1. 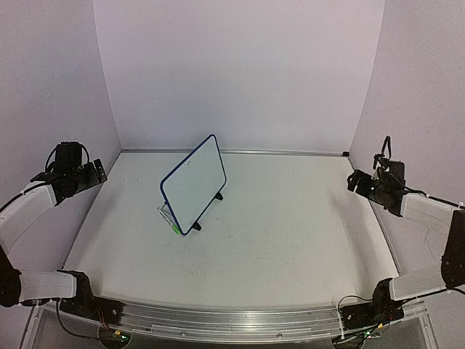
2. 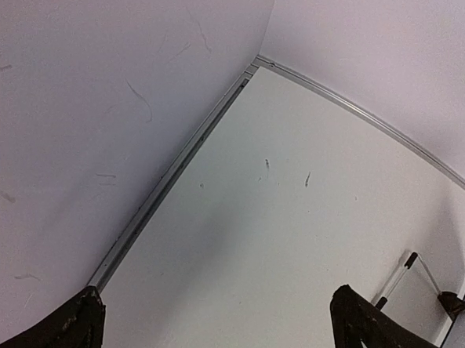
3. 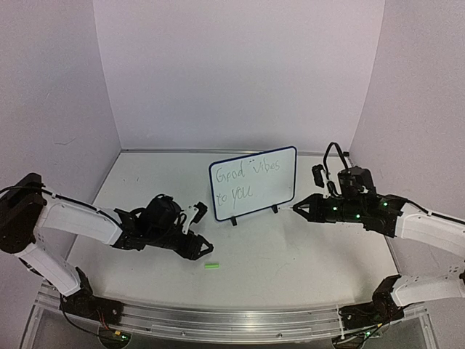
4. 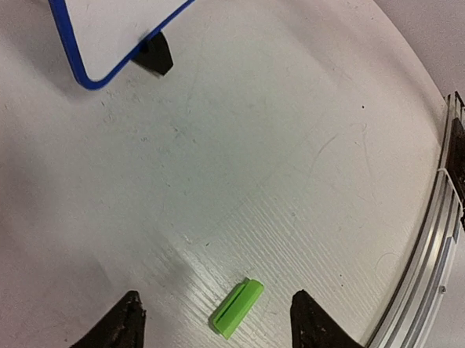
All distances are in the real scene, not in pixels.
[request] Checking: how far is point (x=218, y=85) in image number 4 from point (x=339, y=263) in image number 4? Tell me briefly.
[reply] About 176 mm apart.
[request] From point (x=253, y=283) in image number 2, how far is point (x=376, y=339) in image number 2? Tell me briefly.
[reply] Somewhere around 243 mm.
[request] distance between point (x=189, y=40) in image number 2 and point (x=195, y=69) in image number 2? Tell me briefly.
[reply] 51 mm or so.
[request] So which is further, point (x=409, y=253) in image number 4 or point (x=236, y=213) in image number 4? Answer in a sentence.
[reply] It would be point (x=409, y=253) in image number 4.
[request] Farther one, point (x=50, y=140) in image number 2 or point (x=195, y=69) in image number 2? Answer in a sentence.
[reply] That would be point (x=195, y=69) in image number 2.
